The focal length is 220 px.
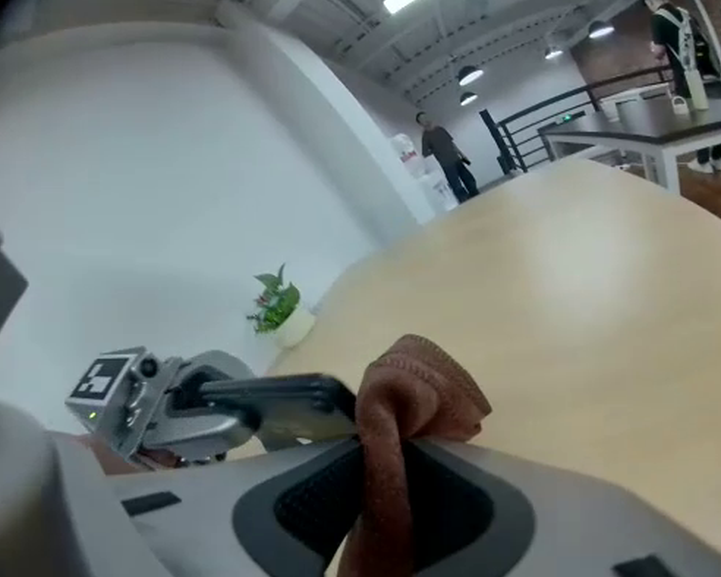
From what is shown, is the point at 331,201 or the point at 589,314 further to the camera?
the point at 331,201

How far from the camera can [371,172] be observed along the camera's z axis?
1.306 metres

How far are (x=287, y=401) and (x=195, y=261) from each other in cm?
76.8

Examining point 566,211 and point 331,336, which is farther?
point 331,336

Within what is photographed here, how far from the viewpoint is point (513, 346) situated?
0.590 feet

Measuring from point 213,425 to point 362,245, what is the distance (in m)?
1.262

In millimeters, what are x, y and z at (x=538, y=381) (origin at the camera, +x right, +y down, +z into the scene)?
(144, 73, 134)

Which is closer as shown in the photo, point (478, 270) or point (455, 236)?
point (478, 270)

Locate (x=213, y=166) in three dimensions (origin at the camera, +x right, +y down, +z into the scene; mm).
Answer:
(-612, -513, 798)

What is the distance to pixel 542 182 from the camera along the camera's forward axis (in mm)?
446

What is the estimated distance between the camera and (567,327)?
150 millimetres

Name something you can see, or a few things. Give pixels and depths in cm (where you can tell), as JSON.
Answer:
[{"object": "calculator", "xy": [285, 394], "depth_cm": 8.7}, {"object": "cloth", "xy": [413, 387]}]

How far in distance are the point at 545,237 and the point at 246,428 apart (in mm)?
429

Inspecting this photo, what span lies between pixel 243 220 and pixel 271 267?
8.63 inches

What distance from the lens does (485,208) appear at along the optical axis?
21.60 inches

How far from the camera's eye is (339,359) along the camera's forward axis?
41.1cm

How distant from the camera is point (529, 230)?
1.061ft

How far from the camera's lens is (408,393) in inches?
3.56
